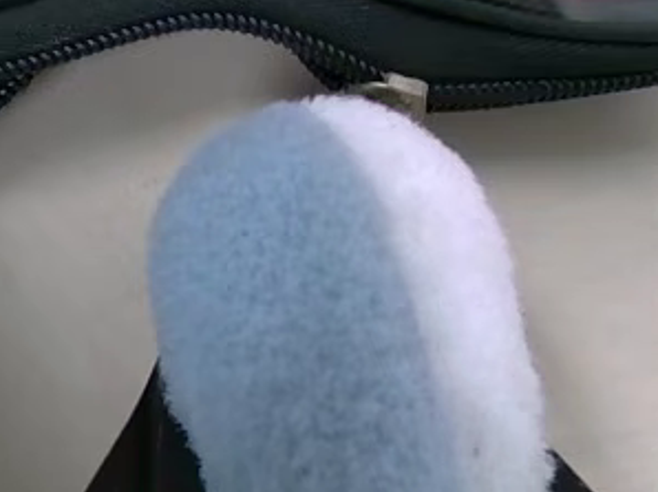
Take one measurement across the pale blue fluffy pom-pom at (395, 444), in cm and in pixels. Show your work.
True span: about 2.7 cm
Edges: (204, 481), (545, 417)
Span in pixels = sqrt((545 - 204)^2 + (481 - 417)^2) = 347 px
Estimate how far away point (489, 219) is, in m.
0.075
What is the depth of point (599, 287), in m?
0.127
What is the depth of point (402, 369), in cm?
6.1
